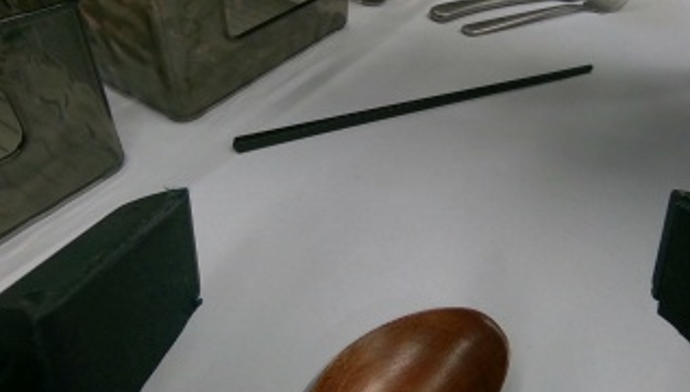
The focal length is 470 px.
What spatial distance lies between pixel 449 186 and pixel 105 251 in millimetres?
176

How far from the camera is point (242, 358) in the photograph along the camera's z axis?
0.535 ft

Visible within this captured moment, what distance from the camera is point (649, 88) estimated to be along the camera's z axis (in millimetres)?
295

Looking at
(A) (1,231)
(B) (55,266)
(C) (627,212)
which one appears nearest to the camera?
(B) (55,266)

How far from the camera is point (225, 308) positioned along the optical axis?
0.18 metres

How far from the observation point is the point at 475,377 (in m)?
0.14

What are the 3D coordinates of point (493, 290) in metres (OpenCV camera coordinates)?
(0.059, 0.037, 0.184)

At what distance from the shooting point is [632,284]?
189 millimetres

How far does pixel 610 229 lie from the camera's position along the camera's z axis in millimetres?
209

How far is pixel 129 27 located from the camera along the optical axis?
219 millimetres

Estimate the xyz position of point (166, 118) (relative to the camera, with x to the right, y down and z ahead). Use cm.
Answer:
(-9.1, -4.0, 24.7)

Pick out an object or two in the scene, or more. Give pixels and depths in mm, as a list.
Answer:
- spoon [401, 375]: 141 mm

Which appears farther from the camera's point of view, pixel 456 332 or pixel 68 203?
pixel 68 203

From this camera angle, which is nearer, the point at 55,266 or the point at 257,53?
the point at 55,266

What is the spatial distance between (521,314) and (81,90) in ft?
0.62

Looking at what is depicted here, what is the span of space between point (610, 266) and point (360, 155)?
124mm

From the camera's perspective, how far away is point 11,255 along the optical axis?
0.19m

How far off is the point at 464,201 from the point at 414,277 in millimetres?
51
